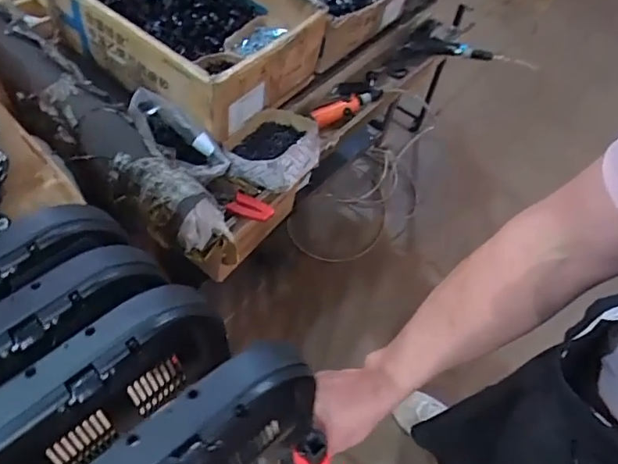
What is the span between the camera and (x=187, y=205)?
689 mm

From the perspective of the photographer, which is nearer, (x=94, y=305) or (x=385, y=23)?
(x=94, y=305)

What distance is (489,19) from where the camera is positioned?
122.3cm

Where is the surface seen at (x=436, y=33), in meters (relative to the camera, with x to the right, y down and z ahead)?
(0.334, -0.525, 1.349)

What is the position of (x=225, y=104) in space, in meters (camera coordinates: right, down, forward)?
(-0.156, -0.237, 0.916)

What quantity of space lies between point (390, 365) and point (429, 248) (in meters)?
1.270

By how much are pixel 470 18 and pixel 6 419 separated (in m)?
1.325

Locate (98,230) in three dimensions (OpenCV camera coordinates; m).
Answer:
(-0.197, -0.002, 0.456)

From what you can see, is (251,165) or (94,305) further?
(251,165)

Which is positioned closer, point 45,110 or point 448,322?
point 448,322

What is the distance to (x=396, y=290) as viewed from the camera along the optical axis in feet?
5.720

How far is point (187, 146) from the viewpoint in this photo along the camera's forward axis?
3.204 feet

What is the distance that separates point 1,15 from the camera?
0.887 m

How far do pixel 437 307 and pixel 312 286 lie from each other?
1123mm

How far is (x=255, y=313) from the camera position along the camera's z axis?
154.5 centimetres

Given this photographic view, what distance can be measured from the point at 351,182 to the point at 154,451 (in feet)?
5.136

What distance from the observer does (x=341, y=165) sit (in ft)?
5.790

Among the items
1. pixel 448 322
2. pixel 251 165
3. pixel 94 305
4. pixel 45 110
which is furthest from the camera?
pixel 251 165

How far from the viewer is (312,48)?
3.326 feet

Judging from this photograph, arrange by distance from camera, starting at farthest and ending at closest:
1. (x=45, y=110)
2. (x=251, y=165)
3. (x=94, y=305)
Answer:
1. (x=251, y=165)
2. (x=45, y=110)
3. (x=94, y=305)

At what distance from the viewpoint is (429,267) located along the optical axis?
5.834 ft

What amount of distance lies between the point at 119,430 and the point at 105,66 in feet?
2.906

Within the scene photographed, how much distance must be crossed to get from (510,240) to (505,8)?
3.023ft
